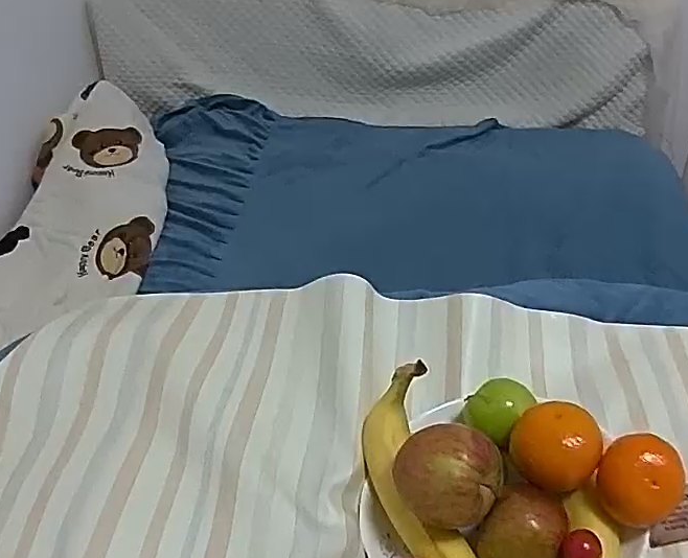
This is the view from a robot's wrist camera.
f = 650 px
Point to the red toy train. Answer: I'd need a view that shows the red toy train, and this one doesn't.
Point to a striped cloth. Answer: (192, 502)
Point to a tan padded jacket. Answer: The camera can't see the tan padded jacket from here.
Relative to the camera, is pixel (178, 309) nearer than pixel (534, 239)? Return a boolean. Answer: True
